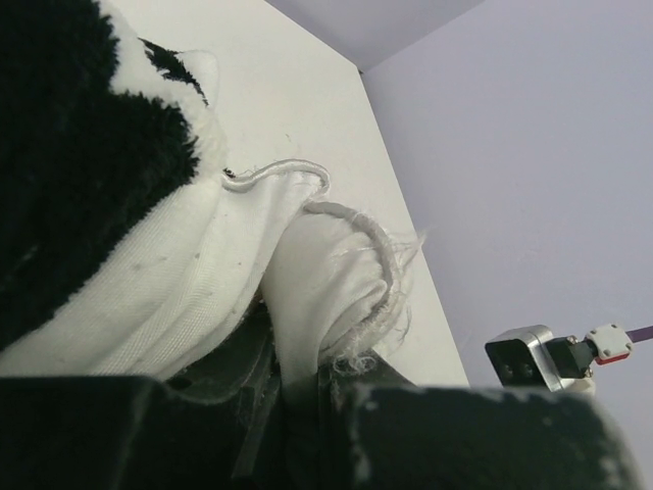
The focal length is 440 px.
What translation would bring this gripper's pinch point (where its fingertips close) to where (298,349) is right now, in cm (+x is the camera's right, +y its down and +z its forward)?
(0.1, 0.4, -5.4)

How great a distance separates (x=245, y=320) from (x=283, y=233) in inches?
1.00

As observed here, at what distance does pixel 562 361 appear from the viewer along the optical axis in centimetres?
26.5

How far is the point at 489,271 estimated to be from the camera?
2.131ft

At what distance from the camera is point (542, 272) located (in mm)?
616

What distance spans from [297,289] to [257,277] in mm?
12

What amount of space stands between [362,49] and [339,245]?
0.644 metres

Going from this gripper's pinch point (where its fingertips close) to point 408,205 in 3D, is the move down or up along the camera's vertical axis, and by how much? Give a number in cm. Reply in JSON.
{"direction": "up", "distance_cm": 8.1}

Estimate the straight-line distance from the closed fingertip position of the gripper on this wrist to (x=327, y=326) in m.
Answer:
0.051

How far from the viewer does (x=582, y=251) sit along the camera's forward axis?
591 mm

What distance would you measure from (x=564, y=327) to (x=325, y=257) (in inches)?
23.58

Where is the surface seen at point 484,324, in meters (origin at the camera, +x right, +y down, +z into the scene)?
(0.234, 0.117, 0.656)

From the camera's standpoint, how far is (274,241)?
0.386 ft

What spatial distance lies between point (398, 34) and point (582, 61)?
25.6 centimetres

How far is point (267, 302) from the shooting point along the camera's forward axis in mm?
112

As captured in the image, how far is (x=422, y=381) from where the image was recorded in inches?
20.77

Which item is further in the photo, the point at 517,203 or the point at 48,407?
the point at 517,203

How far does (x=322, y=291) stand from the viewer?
0.345ft

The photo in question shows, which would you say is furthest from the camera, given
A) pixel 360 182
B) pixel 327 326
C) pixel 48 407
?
pixel 360 182

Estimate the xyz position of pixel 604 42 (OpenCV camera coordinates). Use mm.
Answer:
(360, -262, 573)

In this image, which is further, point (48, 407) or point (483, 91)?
point (483, 91)

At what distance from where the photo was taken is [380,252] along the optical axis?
0.377ft

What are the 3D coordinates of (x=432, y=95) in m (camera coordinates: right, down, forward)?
(0.164, -0.231, 0.688)

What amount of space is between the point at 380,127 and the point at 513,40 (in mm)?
226

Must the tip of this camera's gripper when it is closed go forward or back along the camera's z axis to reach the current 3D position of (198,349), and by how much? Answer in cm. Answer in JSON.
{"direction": "back", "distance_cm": 4.6}

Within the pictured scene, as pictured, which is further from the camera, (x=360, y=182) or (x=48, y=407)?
(x=360, y=182)

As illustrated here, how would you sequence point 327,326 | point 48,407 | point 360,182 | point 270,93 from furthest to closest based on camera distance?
point 360,182 → point 270,93 → point 327,326 → point 48,407
